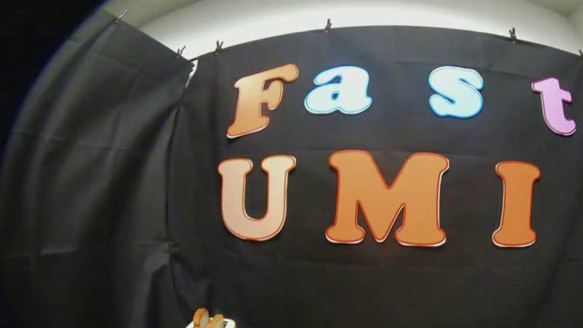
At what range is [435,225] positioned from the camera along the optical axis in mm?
680

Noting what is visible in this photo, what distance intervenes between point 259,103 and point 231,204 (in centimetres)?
41.5

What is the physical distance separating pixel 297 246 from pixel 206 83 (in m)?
0.89

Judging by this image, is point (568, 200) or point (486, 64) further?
point (486, 64)

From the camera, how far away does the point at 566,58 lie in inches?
28.21

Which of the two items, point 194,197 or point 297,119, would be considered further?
point 194,197

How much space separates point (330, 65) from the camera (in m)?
0.99

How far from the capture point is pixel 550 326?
1.459 feet

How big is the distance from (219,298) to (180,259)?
0.23 meters

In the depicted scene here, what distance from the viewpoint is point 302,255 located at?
79.3cm

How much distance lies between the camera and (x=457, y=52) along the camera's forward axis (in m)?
0.86

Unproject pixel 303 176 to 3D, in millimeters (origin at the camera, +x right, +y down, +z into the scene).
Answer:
(36, 45, 868)

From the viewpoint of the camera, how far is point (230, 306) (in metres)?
0.86

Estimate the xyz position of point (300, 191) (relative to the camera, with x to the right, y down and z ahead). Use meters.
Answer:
(0.028, 0.095, 0.855)

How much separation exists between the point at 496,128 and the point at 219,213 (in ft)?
3.17

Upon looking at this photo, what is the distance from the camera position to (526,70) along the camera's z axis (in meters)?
0.75

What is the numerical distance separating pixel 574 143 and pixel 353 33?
958mm

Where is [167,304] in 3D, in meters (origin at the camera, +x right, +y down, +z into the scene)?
(-0.534, 0.529, 0.886)

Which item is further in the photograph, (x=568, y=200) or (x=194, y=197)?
(x=194, y=197)

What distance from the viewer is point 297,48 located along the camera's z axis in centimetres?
107.4

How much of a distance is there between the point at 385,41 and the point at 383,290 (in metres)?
1.00
